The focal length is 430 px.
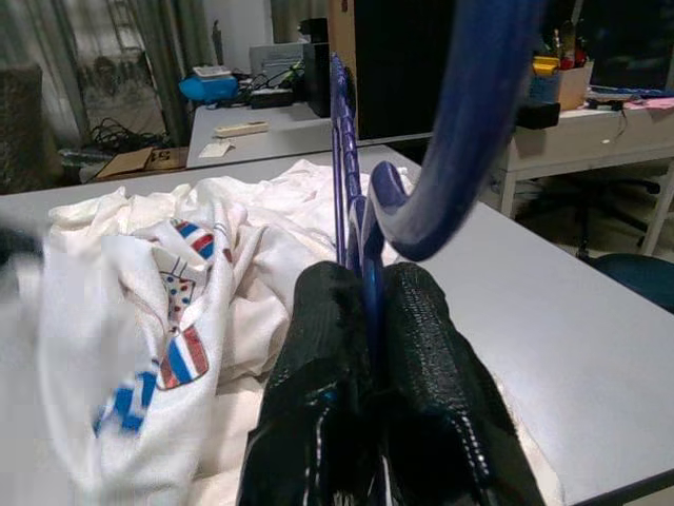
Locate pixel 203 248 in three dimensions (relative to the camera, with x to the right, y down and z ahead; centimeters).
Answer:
(-10.0, -0.2, 32.4)

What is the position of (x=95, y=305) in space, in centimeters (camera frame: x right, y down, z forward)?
(-14.3, 3.2, 25.5)

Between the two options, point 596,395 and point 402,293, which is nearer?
point 402,293

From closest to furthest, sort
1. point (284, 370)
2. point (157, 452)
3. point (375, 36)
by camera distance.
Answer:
point (284, 370) < point (157, 452) < point (375, 36)

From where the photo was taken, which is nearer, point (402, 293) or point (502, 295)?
point (402, 293)

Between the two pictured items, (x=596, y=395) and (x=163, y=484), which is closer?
(x=163, y=484)

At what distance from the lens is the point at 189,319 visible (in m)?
0.28

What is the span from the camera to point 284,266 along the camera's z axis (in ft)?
1.03

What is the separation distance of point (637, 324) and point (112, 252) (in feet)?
1.31

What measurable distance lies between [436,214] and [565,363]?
12.22 inches

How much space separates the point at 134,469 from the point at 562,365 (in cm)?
28.2

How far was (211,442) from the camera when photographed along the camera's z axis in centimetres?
24.1

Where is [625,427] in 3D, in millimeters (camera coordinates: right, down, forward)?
(173, 106, 261)

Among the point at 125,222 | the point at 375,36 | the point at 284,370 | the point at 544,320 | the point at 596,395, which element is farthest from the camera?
the point at 375,36

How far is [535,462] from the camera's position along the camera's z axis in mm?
242

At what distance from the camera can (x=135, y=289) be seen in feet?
0.91

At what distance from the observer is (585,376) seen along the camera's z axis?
0.983 feet

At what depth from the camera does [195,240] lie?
32.7cm

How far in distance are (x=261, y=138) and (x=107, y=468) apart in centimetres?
84.2

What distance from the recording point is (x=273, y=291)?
315 mm

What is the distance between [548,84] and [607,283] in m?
0.72

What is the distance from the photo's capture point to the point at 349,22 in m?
0.84

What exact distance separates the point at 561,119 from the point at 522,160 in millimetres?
118
